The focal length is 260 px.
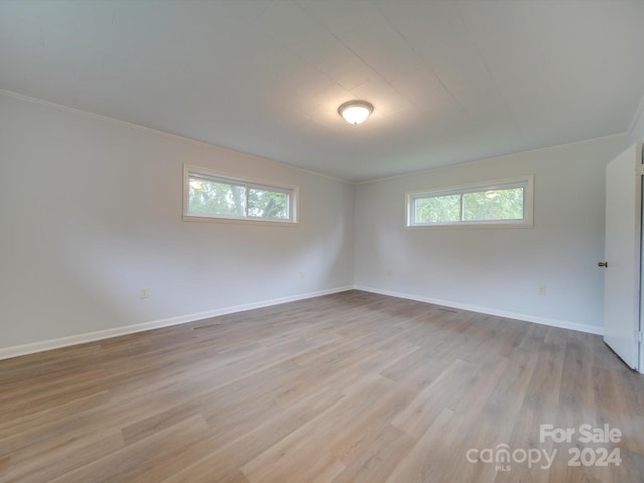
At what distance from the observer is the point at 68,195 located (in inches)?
104

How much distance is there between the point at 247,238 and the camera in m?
4.04

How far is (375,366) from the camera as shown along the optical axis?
2.30 m

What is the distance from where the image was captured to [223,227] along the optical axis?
12.4 feet

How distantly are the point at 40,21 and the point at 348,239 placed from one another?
4.98 m

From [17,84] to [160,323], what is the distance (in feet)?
8.67

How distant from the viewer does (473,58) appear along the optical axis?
5.94 ft

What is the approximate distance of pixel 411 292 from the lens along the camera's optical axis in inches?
195

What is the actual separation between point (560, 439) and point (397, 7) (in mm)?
2630

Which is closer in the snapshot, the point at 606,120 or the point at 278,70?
the point at 278,70

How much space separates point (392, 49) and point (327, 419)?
2.46 m

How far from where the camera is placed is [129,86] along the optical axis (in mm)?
2221

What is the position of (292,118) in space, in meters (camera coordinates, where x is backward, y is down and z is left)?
(-2.77, -1.32, 0.32)

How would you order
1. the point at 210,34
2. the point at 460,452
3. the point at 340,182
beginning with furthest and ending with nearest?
the point at 340,182, the point at 210,34, the point at 460,452

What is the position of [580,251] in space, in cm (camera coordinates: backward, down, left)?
(-327, 12, -328)

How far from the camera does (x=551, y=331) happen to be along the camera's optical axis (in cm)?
322

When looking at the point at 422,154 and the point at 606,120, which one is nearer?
the point at 606,120

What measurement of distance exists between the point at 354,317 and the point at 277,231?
191 centimetres

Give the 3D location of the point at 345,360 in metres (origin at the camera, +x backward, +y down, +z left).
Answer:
(-2.40, 1.11, -0.22)

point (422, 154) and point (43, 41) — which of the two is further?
point (422, 154)

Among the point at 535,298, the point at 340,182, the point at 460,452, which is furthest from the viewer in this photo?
the point at 340,182

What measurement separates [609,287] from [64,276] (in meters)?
5.65

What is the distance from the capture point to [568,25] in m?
1.52
